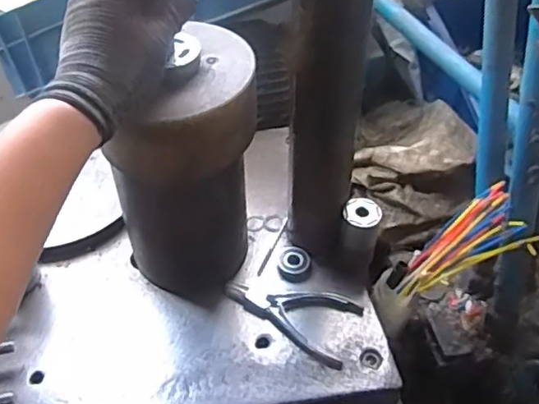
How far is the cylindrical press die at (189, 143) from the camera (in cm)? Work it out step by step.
Edges: (189, 21), (168, 293)
Actual span across the view ≈ 27.0 cm
Span in pixels = √((189 − 168)² + (293 − 21)²) = 273 px
Focal length ≈ 590 px
Depth = focal length × actual span / span in pixels = 590 × 27.0 / 273 = 58.4 cm
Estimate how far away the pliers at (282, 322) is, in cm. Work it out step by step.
Edges: (226, 286), (340, 370)
Actual span across the view ≈ 14.6 cm
Span in pixels = √((340 − 226)² + (370 − 286)²) = 142 px
Depth = focal length × actual span / span in pixels = 590 × 14.6 / 142 = 60.7 cm
